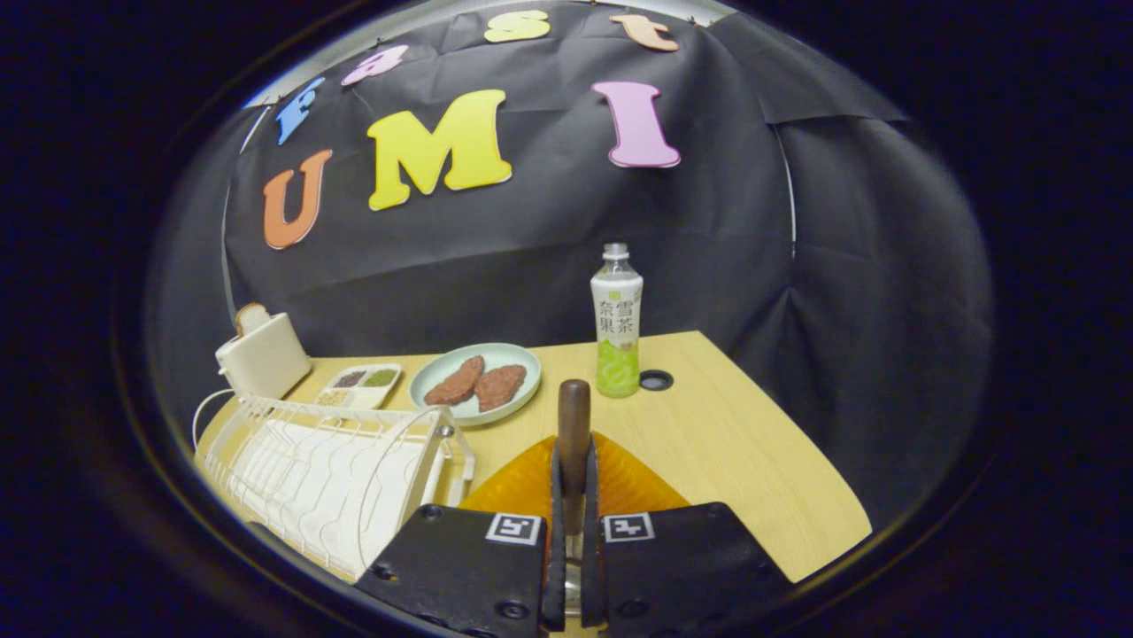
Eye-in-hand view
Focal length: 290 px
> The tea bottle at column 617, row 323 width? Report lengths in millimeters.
roughly 48 millimeters
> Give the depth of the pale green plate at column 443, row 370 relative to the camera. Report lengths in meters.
roughly 0.436 meters
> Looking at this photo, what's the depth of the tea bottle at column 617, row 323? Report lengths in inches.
roughly 12.2 inches
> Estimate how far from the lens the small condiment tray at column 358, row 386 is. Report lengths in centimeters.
roughly 38.6 centimeters
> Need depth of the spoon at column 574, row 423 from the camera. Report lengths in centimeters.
roughly 11.9 centimeters
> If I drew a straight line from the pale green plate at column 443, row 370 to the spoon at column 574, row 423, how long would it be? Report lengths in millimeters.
roughly 387 millimeters
